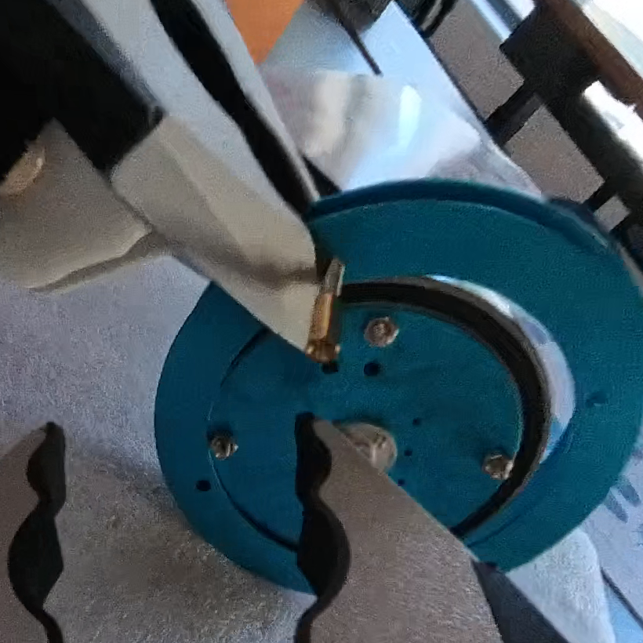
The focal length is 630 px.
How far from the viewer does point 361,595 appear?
0.273 ft

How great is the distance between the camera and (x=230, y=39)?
0.155 metres

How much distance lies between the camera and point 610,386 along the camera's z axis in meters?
0.165

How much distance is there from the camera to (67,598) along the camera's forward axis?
0.460ft

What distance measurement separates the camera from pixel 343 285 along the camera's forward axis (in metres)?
0.154

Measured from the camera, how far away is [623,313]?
0.523 ft

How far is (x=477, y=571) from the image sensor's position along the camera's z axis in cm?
9.2

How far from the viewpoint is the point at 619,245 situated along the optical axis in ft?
7.060

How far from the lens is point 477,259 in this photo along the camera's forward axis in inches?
5.98
